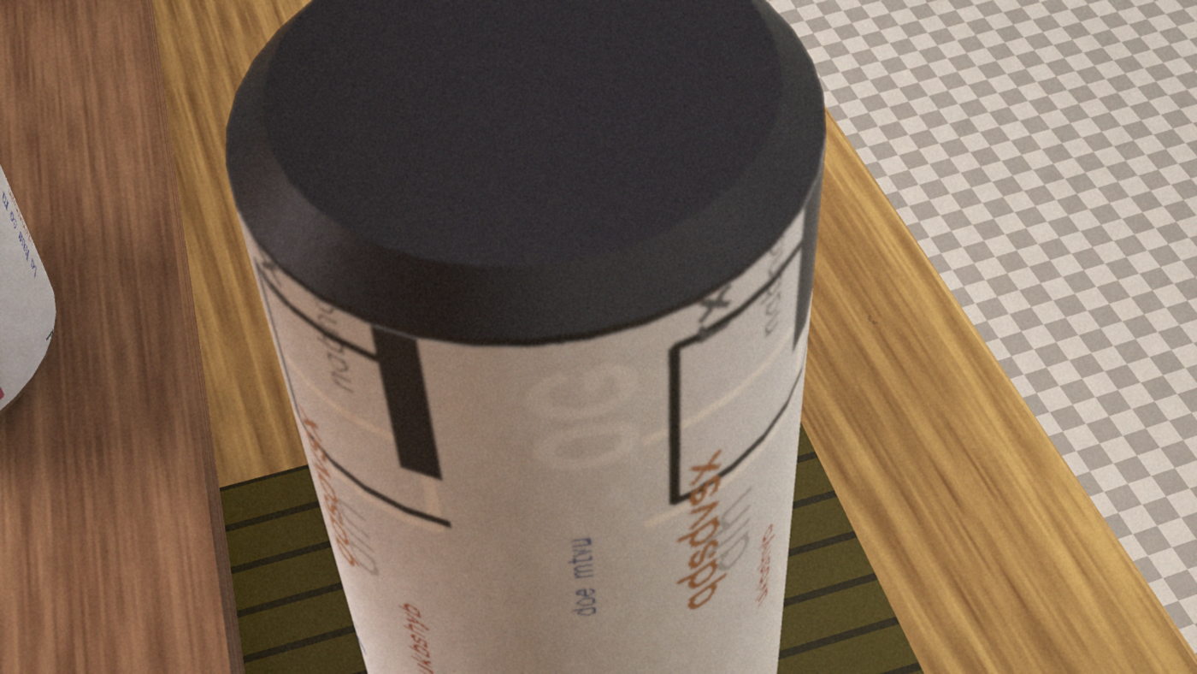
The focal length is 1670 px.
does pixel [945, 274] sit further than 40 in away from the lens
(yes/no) Yes.
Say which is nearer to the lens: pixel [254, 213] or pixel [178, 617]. Pixel [254, 213].
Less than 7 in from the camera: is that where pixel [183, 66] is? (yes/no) No.
